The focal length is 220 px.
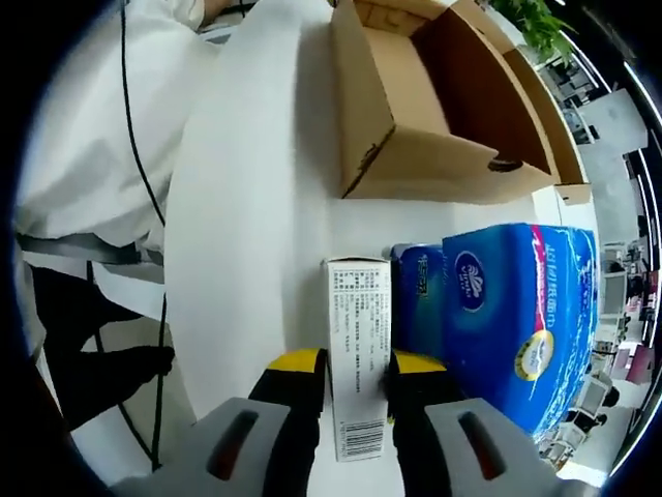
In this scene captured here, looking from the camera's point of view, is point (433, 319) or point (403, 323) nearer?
point (433, 319)

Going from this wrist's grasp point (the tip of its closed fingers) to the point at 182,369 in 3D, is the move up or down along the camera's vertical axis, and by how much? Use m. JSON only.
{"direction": "down", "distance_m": 0.037}

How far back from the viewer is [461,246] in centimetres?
8.1

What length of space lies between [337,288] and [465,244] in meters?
0.054

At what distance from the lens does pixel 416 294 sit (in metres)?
0.128

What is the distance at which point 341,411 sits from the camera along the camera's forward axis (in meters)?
0.080

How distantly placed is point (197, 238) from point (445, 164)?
6.57 inches

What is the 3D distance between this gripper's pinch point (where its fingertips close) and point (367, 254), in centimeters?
6.2

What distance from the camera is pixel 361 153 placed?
10.7cm

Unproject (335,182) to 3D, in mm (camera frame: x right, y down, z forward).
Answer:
(-9, -52, 157)

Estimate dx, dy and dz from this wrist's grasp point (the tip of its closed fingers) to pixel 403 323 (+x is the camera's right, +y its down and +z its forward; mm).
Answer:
(26, -8, 8)

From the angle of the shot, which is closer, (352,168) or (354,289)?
(354,289)

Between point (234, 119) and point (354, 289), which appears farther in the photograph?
point (234, 119)

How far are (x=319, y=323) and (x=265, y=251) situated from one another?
0.204ft

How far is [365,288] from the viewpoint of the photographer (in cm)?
8.7

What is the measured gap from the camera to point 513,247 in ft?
0.179

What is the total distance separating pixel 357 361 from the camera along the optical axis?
3.28 inches

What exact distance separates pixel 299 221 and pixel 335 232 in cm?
2.7

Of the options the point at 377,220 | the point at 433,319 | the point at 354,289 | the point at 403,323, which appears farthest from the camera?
the point at 377,220

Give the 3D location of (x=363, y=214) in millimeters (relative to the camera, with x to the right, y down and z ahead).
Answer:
(11, -28, 160)

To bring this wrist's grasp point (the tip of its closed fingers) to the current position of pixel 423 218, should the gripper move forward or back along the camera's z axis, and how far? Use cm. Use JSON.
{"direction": "forward", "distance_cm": 4.5}

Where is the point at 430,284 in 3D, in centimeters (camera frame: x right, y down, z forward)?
(4.6, 1.8, 11.6)

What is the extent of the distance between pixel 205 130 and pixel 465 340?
228mm

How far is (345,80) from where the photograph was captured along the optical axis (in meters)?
0.129

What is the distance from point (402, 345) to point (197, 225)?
0.555 ft

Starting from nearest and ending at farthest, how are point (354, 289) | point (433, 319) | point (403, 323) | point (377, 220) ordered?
point (354, 289), point (433, 319), point (403, 323), point (377, 220)

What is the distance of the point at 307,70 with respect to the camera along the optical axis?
160mm
